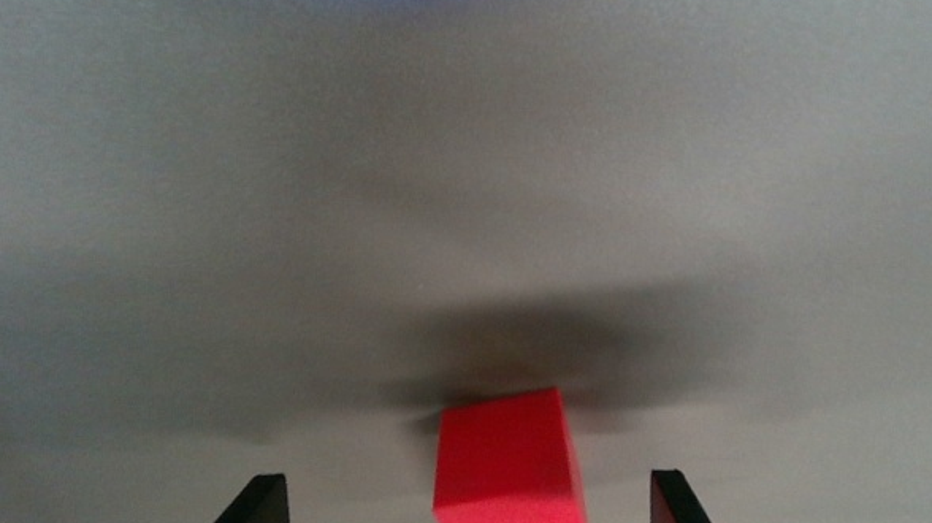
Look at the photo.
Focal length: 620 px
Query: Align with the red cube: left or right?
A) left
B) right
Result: B) right
